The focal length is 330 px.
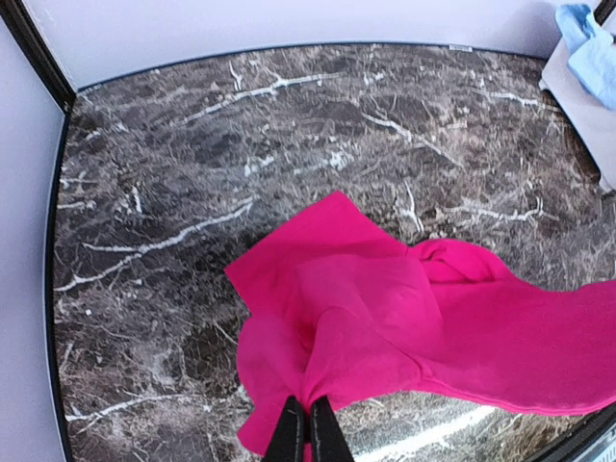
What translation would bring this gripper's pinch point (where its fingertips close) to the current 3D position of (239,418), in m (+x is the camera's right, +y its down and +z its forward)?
(-0.066, 0.141, 0.212)

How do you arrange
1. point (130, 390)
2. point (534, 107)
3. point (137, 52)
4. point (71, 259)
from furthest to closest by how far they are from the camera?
1. point (534, 107)
2. point (137, 52)
3. point (71, 259)
4. point (130, 390)

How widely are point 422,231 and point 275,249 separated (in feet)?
0.602

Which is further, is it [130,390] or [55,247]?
[55,247]

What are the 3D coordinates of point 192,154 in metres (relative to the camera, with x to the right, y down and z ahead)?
(-0.143, -0.103, 0.416)

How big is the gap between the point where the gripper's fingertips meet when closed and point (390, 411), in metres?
0.282

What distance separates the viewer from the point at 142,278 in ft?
1.156

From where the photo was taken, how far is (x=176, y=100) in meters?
0.449

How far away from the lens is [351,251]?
36.8cm

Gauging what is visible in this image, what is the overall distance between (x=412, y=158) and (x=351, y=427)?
1.156 feet

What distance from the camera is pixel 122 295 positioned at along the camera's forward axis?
0.343m

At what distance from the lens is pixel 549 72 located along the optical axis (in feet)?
1.646

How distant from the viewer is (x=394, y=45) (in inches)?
20.92

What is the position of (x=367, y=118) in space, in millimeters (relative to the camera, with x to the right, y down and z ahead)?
(98, -165, 455)

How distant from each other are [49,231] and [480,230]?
1.993 feet

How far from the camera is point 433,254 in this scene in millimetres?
373

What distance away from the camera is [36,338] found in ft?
1.017

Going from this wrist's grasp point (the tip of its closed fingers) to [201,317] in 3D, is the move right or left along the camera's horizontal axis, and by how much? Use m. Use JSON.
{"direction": "left", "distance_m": 0.110}

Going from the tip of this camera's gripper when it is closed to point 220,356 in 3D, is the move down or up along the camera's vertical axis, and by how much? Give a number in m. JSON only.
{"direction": "down", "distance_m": 0.079}

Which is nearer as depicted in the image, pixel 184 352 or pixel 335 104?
pixel 184 352

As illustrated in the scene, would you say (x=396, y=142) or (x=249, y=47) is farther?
(x=249, y=47)

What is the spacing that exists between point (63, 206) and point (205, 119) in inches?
9.42

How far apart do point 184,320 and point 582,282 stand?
57.8 cm

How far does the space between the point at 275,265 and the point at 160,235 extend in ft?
0.476

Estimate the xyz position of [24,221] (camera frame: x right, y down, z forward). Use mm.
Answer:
(-374, -14, 340)

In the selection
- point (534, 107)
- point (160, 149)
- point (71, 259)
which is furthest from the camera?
point (534, 107)

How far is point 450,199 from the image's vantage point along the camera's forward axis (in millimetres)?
416
